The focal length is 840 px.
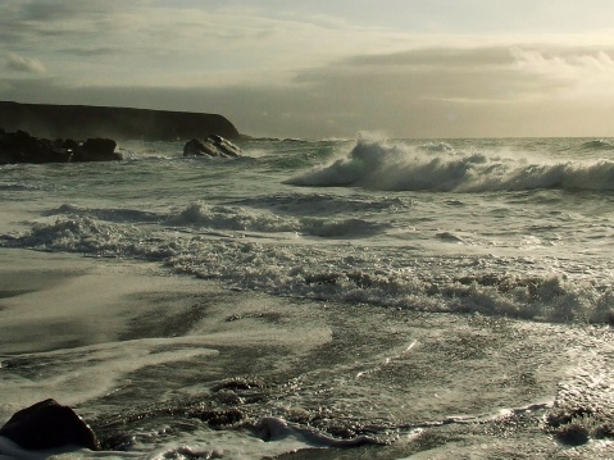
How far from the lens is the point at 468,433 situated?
4238mm

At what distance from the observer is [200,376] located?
209 inches

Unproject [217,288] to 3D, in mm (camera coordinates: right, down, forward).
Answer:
(-937, 615, 8807)

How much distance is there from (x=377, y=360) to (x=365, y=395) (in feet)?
2.72

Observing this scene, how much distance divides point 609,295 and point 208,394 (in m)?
4.17

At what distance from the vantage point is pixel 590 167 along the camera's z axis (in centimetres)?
1840

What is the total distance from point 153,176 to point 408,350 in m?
22.8

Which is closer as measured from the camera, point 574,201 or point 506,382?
point 506,382

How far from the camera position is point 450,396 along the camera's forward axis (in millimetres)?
4846

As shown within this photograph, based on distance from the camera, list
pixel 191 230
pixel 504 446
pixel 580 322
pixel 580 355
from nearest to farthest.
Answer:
pixel 504 446 < pixel 580 355 < pixel 580 322 < pixel 191 230

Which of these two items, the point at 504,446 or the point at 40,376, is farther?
the point at 40,376

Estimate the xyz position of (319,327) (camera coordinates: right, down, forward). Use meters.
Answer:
(0.10, 0.79, 6.84)

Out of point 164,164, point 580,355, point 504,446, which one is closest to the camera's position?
point 504,446

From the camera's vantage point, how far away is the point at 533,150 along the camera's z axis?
33.6 m

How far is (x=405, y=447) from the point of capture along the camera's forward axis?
4.06 metres

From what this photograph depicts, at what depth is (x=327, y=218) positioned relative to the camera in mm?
14520

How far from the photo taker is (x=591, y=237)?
11.5 meters

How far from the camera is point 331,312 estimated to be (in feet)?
24.7

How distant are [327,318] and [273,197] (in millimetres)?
11435

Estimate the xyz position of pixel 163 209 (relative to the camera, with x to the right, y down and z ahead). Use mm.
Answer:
(-2853, -409, 16723)

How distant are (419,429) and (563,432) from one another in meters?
0.71

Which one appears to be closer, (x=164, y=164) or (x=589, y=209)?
(x=589, y=209)

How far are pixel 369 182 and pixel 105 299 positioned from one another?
16.6 meters
